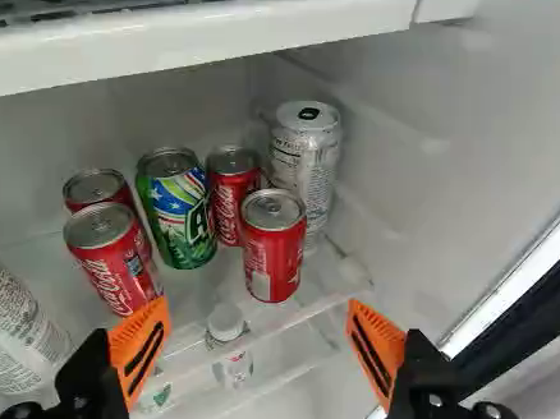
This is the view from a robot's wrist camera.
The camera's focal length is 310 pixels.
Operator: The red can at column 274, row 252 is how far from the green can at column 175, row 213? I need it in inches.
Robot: 4 inches
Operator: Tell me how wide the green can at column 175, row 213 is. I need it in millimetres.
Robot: 56 millimetres
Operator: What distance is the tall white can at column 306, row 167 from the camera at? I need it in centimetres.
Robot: 26 centimetres
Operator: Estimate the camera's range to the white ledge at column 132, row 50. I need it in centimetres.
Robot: 11 centimetres
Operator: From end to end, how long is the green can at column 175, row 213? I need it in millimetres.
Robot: 120 millimetres
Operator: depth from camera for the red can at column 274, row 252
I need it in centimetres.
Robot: 25 centimetres
